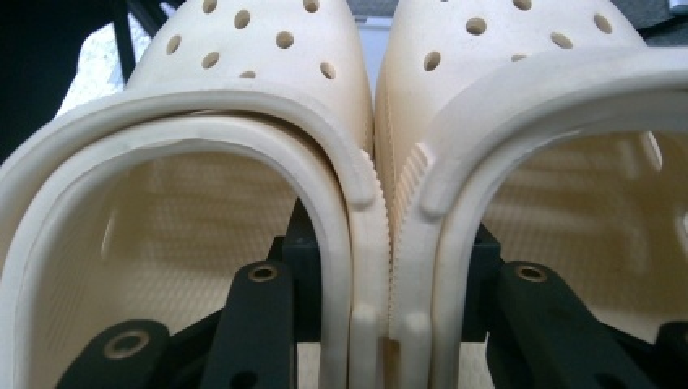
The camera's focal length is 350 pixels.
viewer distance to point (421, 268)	3 in
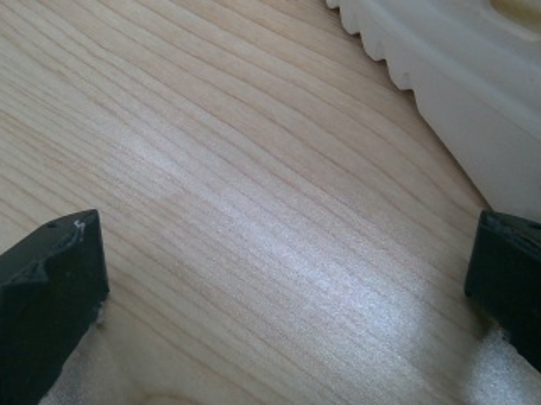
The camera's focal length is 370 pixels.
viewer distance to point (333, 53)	5 in
